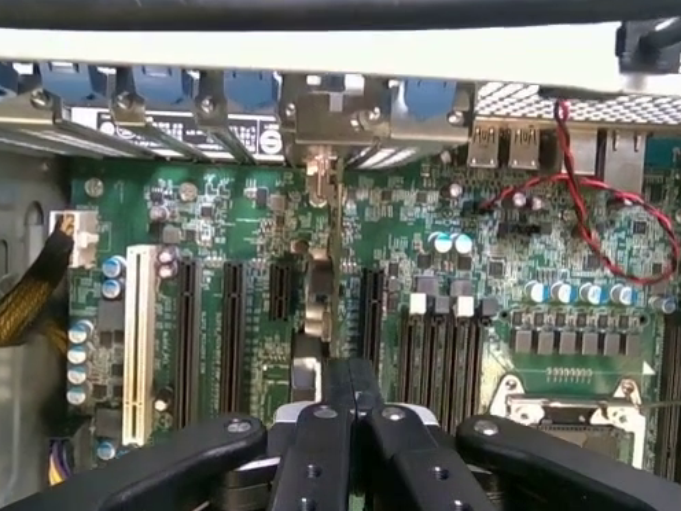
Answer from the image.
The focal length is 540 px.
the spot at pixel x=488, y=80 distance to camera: 9 cm.
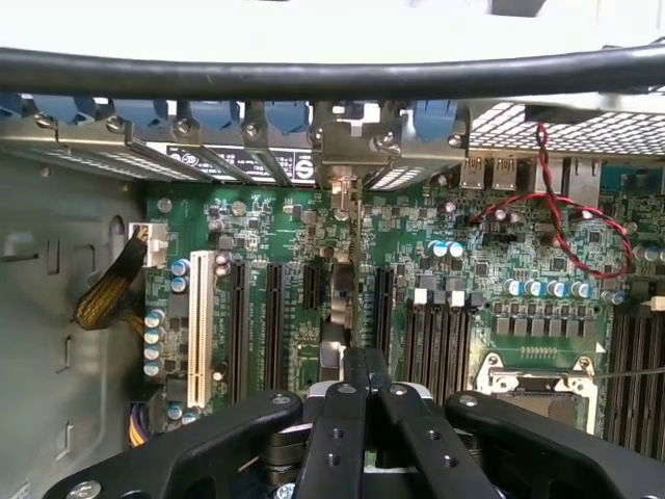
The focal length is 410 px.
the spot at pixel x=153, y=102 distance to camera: 11 cm.
